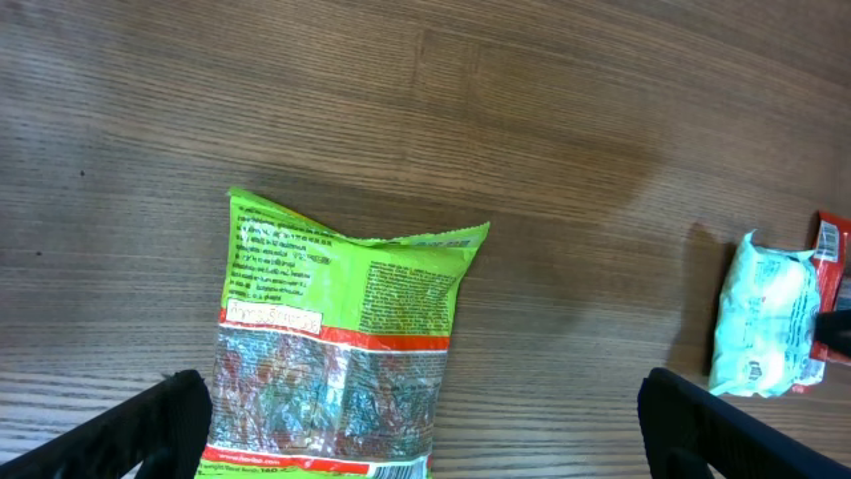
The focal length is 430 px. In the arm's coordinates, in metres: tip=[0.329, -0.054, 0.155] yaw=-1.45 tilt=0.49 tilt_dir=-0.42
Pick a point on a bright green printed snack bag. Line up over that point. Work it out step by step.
Bright green printed snack bag: pixel (338, 301)
Going straight down, the gripper lands at: (354, 294)
Gap right in the image ≈ -0.009 m
Gap up in the image ≈ -0.004 m
Image right, in the arm's axes = (cos(yaw), sin(yaw)) = (cos(-1.45), sin(-1.45)) = (0.121, -0.993)
Image up, in the arm's axes = (-sin(yaw), cos(yaw)) = (0.993, 0.121)
Move = gap right × image right + gap up × image up = -0.009 × (0.121, -0.993) + (-0.004) × (0.993, 0.121) = (-0.005, 0.008) m
Target = tip + move = (0.329, -0.054) + (-0.005, 0.008) = (0.324, -0.046) m
Distance to move = √((-0.005)² + 0.008²) = 0.009 m
Lined up before the move (within 0.02 m)? 0.009 < 0.02, so yes
